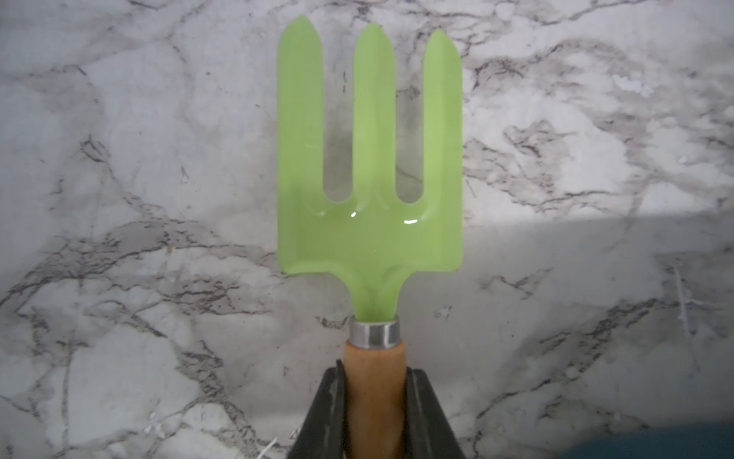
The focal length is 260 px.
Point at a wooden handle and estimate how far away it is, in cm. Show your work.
Location: (373, 368)
Edge pixels: (346, 400), (404, 400)
Apparent span = 404 - 346 = 58 px
Actual span ~ 1.7 cm
Depth = focal length * actual span / apparent span = 260 * 1.7 / 58 = 7.6 cm
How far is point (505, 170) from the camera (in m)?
0.12
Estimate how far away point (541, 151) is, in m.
0.12
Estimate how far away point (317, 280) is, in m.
0.11
